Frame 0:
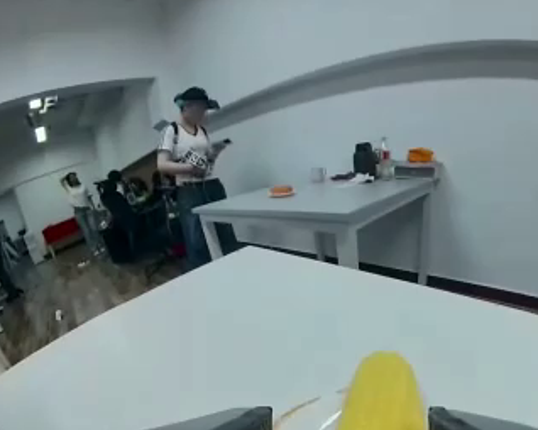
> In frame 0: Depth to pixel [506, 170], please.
Around 1.00 metres.
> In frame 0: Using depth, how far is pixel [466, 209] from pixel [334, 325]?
Around 1.45 metres.
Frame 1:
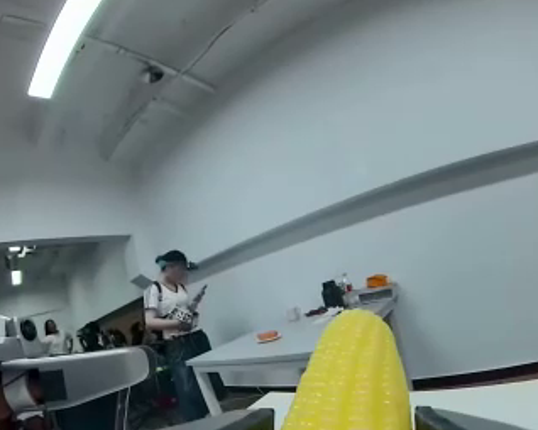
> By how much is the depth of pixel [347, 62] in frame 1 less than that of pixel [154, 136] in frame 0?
1.74 metres.
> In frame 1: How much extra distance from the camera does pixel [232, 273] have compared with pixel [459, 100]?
Around 1.19 metres.
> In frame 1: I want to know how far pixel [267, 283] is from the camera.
Around 2.20 metres.
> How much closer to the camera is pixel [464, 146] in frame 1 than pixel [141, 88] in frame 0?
2.17 metres.
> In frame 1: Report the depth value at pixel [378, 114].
Around 1.60 metres.
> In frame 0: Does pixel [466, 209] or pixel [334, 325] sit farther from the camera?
Pixel [466, 209].
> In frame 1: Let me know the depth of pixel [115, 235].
Around 3.05 metres.
